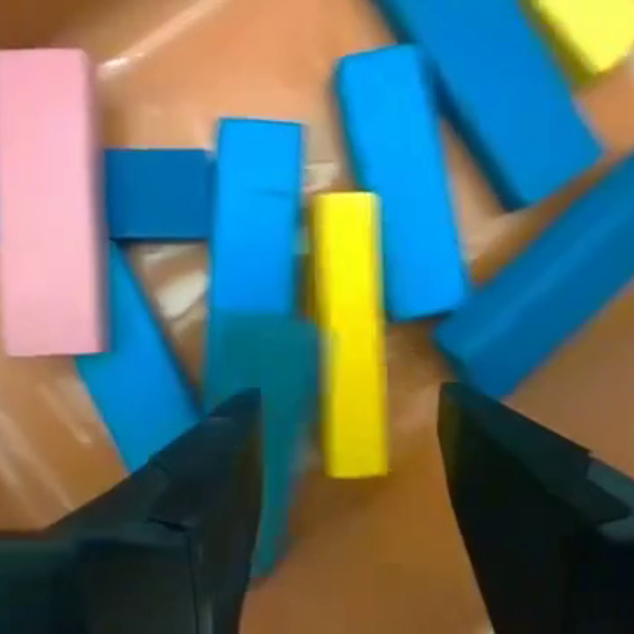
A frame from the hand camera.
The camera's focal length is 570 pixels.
For the quickest grab of the pink bar, should the gripper parked at the left or right edge of the picture be used?
left
To widen the gap between the pink bar and the blue block at (x=529, y=309) by moving only the blue block at (x=529, y=309), should it be shoved right or left in the image?
right
If the blue block at (x=529, y=309) is handed over to where the yellow block at (x=346, y=212) sits, which way does it travel in the image, right or left?
left
